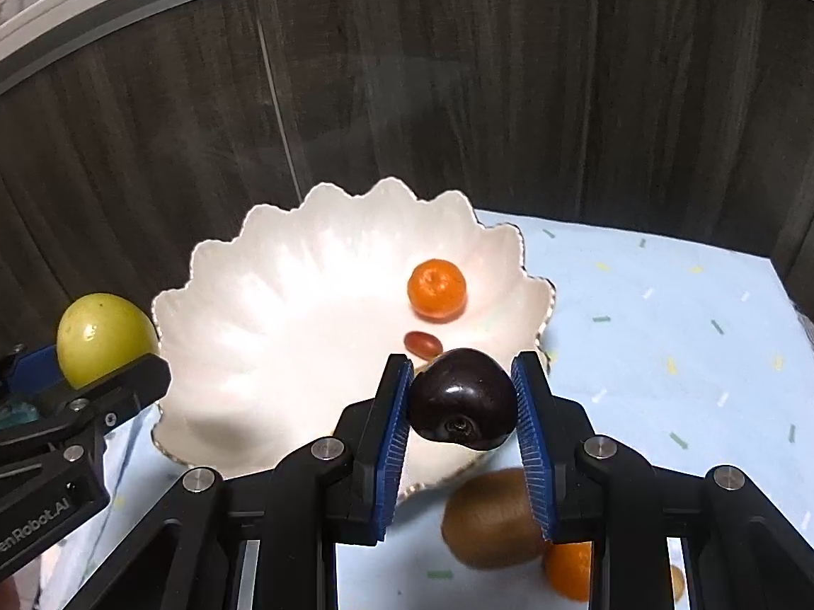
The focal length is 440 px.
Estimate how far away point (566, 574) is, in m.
0.172
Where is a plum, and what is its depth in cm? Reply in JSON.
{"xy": [463, 408], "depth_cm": 10.1}
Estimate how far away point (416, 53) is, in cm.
48.7
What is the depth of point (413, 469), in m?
0.235
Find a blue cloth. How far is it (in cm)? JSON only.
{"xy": [667, 330], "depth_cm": 32.3}
